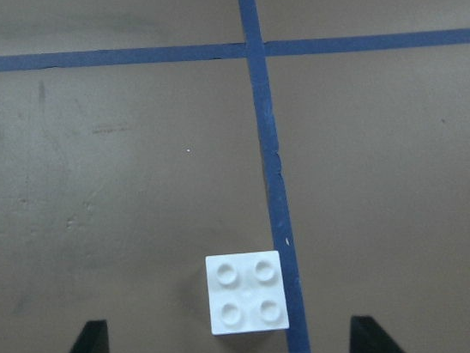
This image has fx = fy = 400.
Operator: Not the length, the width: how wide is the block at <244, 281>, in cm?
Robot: 3.1
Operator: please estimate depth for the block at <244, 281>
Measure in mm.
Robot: 168
